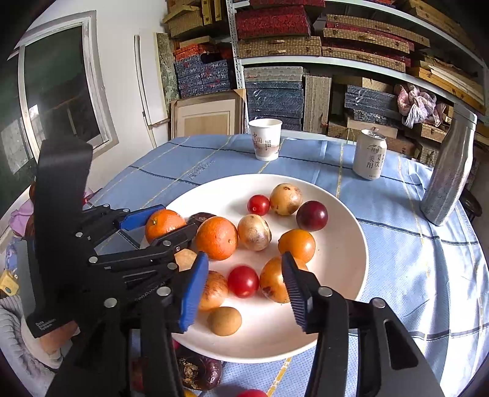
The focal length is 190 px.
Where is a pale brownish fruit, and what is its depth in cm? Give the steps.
Position in the image: (253, 231)
Opposite edges: (251, 214), (257, 251)
Size in pixels = √((257 - 251)² + (251 - 214)²) = 37 px
True size ≈ 4.0 cm
Depth = focal length × true size / size in pixels = 190 × 4.0 / 37 = 20.5 cm
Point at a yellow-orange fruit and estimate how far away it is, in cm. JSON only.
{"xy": [275, 282], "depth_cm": 14.8}
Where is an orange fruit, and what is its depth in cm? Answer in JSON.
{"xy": [296, 244], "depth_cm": 17.6}
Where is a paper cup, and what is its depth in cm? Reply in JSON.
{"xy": [265, 139], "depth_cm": 37.4}
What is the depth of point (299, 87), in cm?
97.6
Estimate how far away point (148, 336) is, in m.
0.05
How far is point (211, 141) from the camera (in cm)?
54.3
